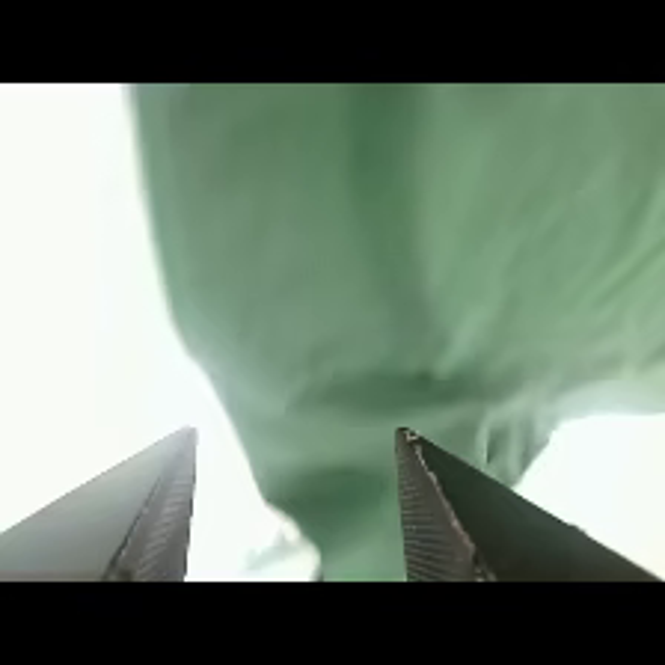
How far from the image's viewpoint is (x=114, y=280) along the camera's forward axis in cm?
21.7

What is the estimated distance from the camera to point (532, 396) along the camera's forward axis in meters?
0.38

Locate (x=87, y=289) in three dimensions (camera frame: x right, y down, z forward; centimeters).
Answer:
(-6.7, -1.6, 21.4)

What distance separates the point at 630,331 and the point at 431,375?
0.475 ft

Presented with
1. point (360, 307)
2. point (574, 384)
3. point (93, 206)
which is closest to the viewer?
point (93, 206)

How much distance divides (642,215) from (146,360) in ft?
0.82

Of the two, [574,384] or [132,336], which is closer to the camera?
[132,336]

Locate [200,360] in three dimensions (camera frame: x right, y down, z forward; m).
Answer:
(-0.038, 0.006, 0.251)

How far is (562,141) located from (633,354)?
17.5 cm

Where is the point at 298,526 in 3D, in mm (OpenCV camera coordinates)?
(-5, 85, 332)

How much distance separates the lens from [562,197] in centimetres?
30.8

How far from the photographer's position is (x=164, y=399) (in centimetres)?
25.1

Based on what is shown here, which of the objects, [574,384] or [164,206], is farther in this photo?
[574,384]

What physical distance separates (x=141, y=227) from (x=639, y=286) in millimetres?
279

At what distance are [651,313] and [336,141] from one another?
0.25m

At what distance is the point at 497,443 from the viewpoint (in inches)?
15.26

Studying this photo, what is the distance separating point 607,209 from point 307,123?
173 mm

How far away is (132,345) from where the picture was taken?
9.17 inches

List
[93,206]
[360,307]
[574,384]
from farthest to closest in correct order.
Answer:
[574,384] → [360,307] → [93,206]

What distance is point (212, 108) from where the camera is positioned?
205mm

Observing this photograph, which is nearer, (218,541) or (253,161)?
(253,161)

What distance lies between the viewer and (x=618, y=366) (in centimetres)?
41.1

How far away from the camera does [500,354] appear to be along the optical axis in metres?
0.34
